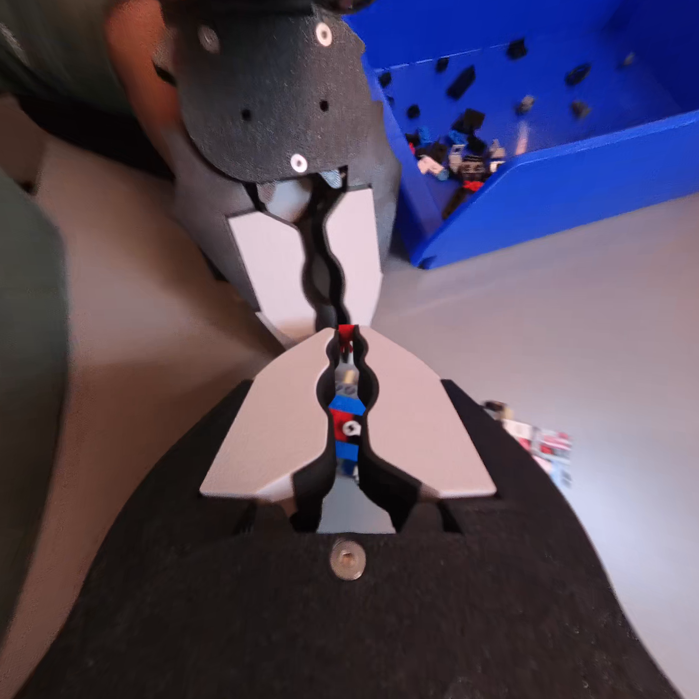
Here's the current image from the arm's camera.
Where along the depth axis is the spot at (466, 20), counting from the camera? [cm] 23.8 centimeters
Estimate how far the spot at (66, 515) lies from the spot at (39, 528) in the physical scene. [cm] 1.2 centimeters
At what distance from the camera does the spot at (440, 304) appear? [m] 0.204 meters
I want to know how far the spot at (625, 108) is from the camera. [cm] 25.3 centimeters
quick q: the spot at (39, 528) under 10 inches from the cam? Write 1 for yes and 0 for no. 1
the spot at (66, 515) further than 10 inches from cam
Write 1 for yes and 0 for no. 0
